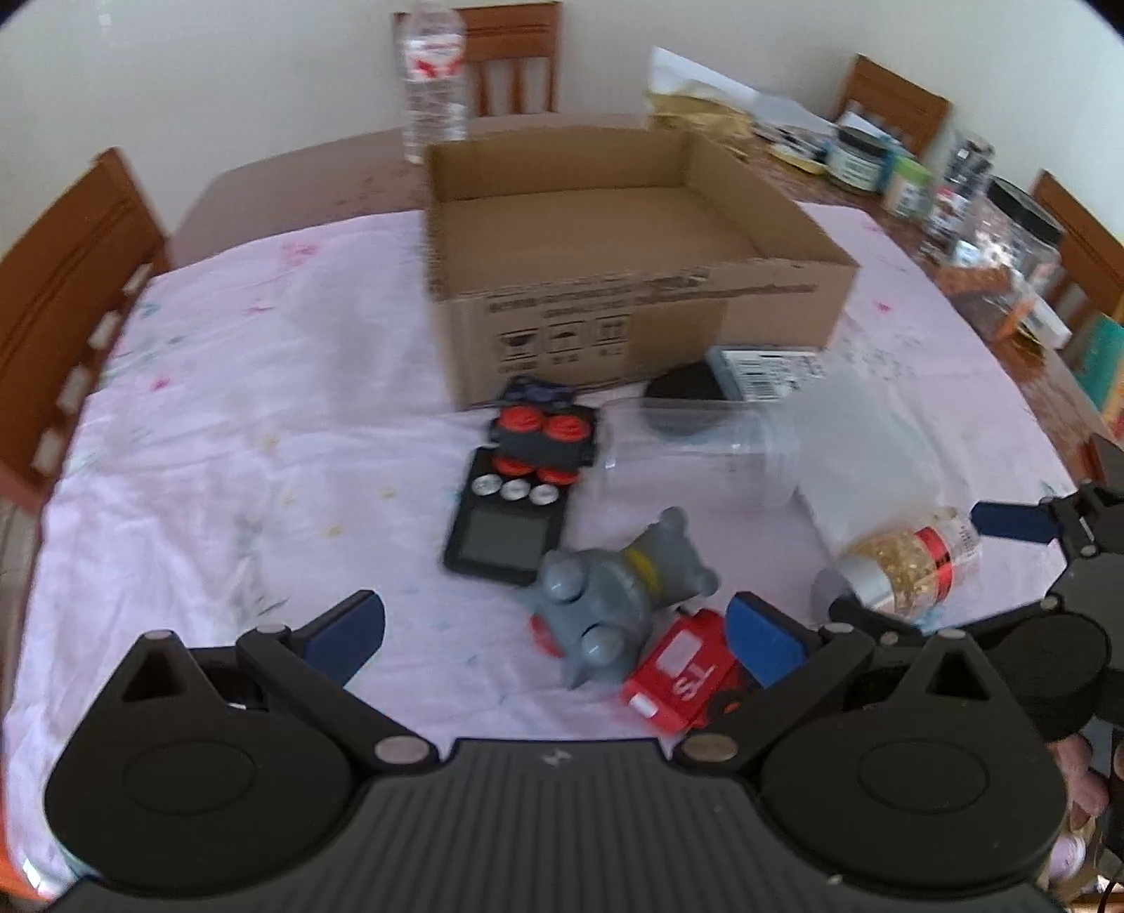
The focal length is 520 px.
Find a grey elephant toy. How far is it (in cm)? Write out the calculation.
Pixel: (619, 598)
Endpoints: (550, 637), (701, 558)
Apparent size = sqrt((701 - 550)^2 + (637 - 558)^2) = 170 px
Physical size ≈ 6.6 cm
Depth = focal length * physical size / apparent size = 520 * 6.6 / 170 = 20.2 cm
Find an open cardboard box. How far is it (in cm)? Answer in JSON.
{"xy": [633, 281], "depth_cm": 23.7}
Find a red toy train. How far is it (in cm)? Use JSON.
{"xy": [685, 671], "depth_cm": 18.1}
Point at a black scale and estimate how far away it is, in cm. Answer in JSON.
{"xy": [506, 527], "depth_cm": 23.7}
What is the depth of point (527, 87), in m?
1.025
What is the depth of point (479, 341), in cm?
24.5
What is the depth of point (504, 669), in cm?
20.6
